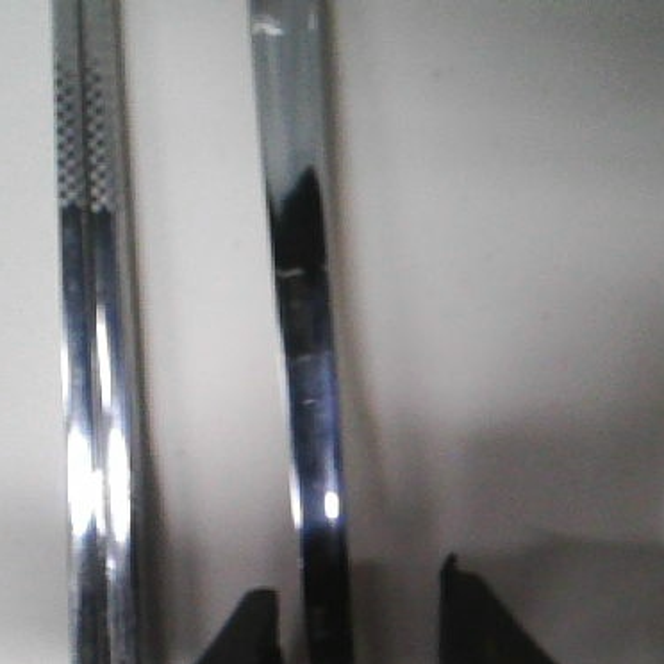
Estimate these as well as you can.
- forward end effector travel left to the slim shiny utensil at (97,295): 21 millimeters
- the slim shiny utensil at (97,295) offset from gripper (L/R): left by 38 millimeters
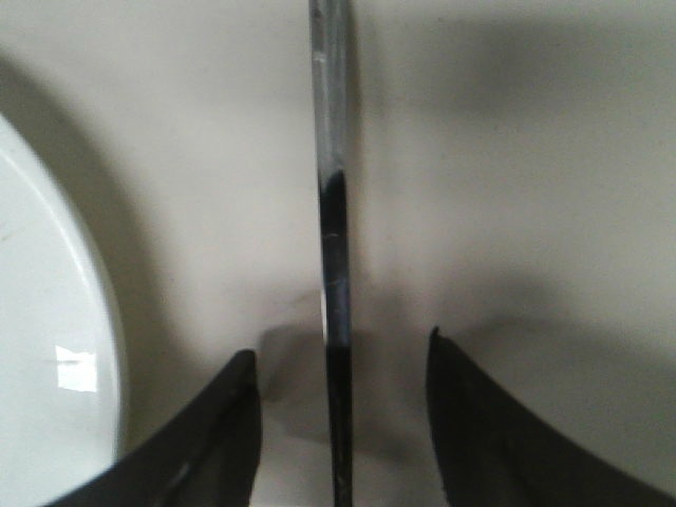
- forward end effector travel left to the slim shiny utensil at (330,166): 27 millimeters
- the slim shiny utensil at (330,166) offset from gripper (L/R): left by 4 millimeters
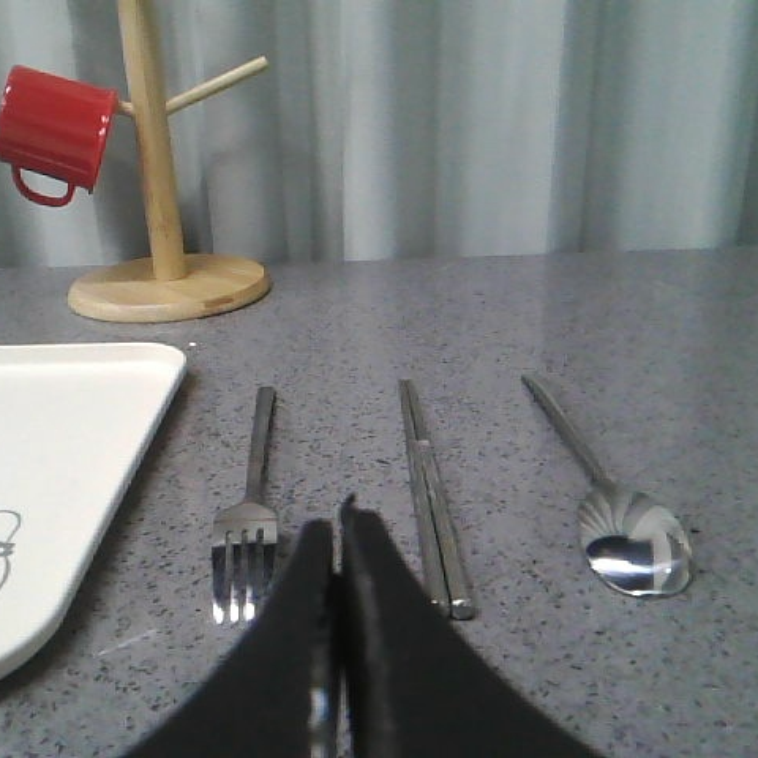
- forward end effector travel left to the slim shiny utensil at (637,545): 135 millimeters
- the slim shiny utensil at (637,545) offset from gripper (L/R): right by 103 millimeters
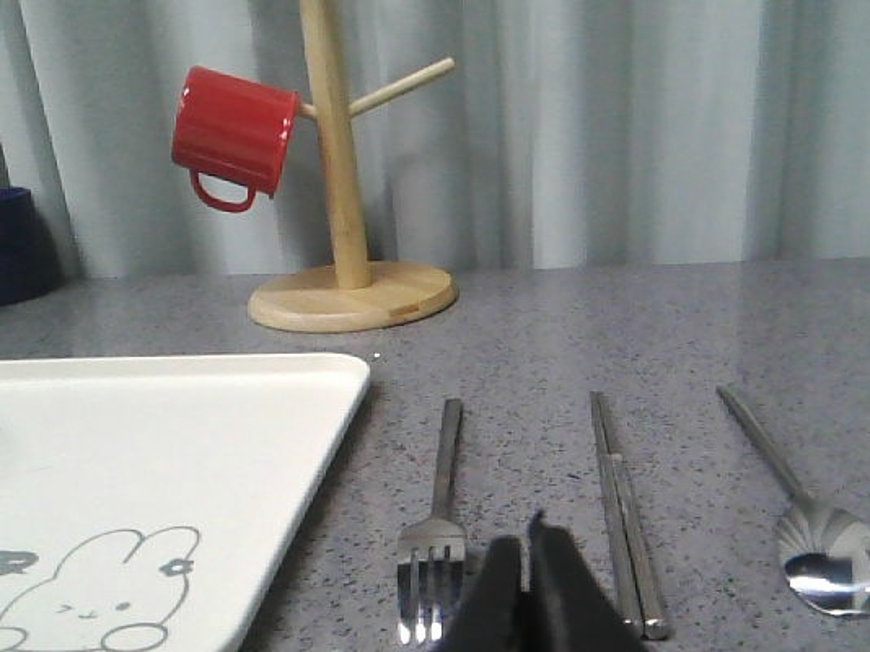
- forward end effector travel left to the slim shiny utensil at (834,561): 135 millimeters
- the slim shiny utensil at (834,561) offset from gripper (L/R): right by 103 millimeters
